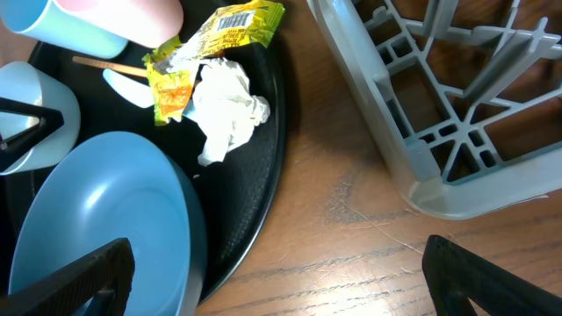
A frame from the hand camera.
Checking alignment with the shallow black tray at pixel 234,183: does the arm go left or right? left
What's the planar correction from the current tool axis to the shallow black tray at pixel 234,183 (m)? left: 0.037 m; down: 0.048 m
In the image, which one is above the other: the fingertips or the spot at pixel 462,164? the spot at pixel 462,164
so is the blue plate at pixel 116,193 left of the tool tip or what yep
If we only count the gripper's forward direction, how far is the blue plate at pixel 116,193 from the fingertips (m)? approximately 0.165 m
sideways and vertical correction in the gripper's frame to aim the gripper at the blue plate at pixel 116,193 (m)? left: 0.160 m; down: 0.077 m
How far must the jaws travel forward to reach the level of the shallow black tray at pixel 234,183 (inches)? approximately 5.3 in
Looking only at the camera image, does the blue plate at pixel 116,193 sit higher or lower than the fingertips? higher
